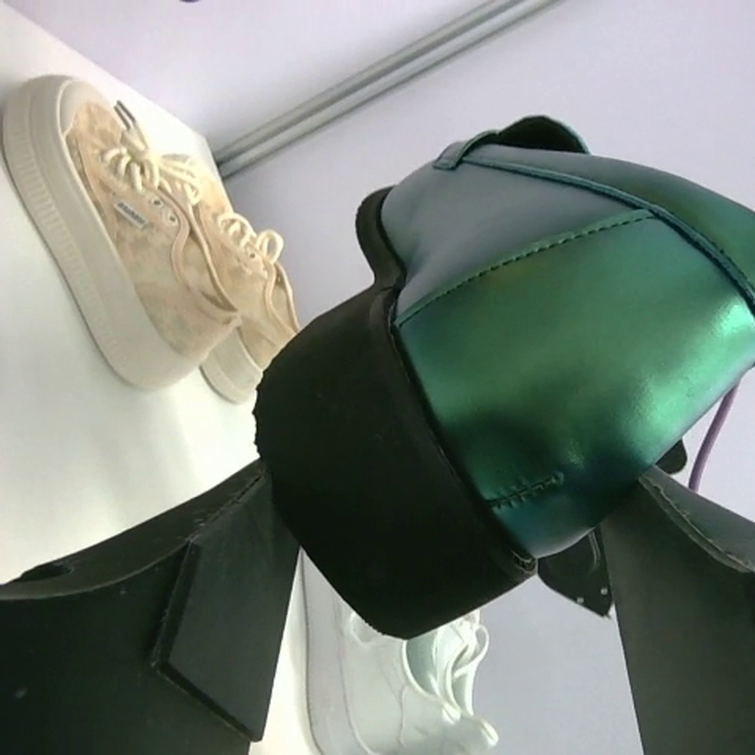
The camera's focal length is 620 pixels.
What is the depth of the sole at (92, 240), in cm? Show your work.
Real span ≈ 23.9 cm
Opposite edges: (39, 79), (142, 388)
Span in pixels = √((142 − 39)² + (388 − 79)²) = 326 px
Distance = focal length × real span ÷ span in pixels = 620 × 23.9 ÷ 326 = 45.5 cm
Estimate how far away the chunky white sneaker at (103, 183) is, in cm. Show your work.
Real span ≈ 23.8 cm
Opposite edges: (48, 76), (197, 363)
Span in pixels = √((197 − 48)² + (363 − 76)²) = 323 px
Distance = focal length × real span ÷ span in pixels = 620 × 23.8 ÷ 323 = 45.7 cm
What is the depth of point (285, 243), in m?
0.806
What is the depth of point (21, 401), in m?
0.363
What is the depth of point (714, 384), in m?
0.120
